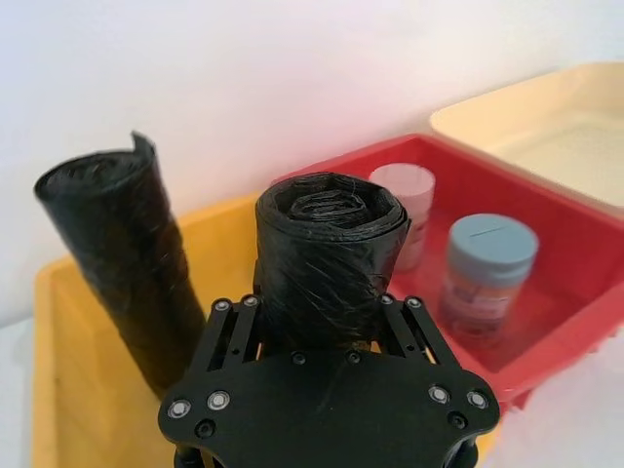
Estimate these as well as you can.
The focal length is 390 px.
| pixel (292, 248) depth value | 12 cm. |
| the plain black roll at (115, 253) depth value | 17 cm. |
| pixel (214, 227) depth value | 31 cm. |
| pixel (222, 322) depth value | 14 cm. |
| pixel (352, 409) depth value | 10 cm. |
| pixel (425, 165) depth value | 40 cm. |
